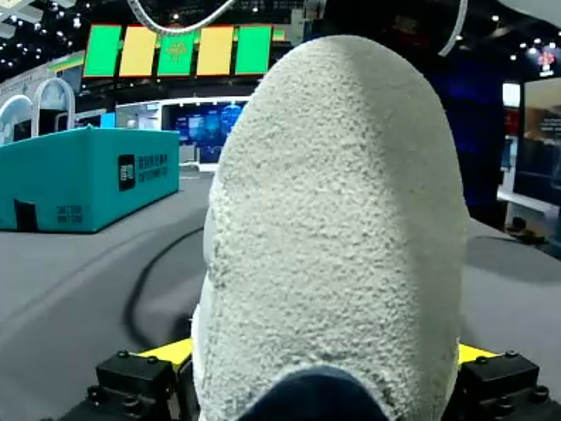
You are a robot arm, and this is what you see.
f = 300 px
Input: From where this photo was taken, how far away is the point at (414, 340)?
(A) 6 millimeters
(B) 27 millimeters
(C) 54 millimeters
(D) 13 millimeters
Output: (C) 54 millimeters
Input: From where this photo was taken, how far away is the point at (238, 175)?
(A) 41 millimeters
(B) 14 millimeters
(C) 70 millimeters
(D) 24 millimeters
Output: (C) 70 millimeters
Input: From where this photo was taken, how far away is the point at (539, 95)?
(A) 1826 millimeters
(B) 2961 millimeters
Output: (B) 2961 millimeters
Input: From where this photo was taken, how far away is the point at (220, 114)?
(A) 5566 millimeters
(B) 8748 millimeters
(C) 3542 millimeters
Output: (A) 5566 millimeters
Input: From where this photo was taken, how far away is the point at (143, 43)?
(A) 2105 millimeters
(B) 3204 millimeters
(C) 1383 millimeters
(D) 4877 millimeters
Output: (D) 4877 millimeters
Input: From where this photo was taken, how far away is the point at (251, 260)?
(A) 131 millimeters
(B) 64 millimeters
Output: (B) 64 millimeters
